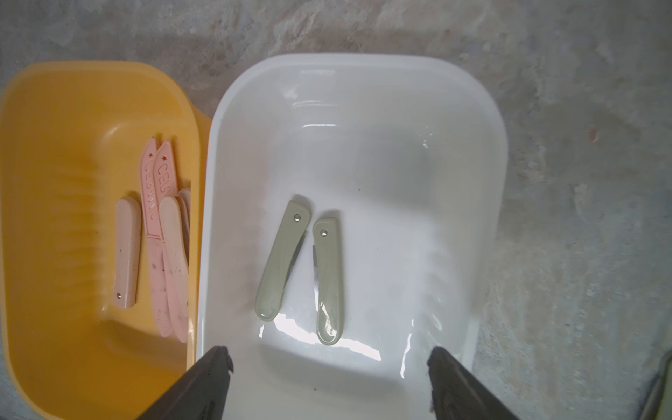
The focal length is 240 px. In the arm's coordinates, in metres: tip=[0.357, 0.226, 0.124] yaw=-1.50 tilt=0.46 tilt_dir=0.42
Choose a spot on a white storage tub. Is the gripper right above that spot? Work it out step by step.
White storage tub: pixel (376, 136)
Where the gripper would land: (349, 280)
Error right in the image ≈ 0.022 m
Error up in the image ≈ 0.111 m
Image right, in the arm's axes = (cos(yaw), sin(yaw)) = (cos(-1.50), sin(-1.50)) = (0.071, -0.997)
Image up, in the arm's axes = (-sin(yaw), cos(yaw)) = (0.997, 0.071)
Move = error right × image right + error up × image up = 0.022 × (0.071, -0.997) + 0.111 × (0.997, 0.071) = (0.112, -0.014) m
New position = tip + move = (0.357, 0.226) + (0.112, -0.014) = (0.469, 0.212) m
Length of the move = √(0.112² + (-0.014)²) = 0.113 m
Lined up (within 0.02 m)? 0.113 ≥ 0.02, so no
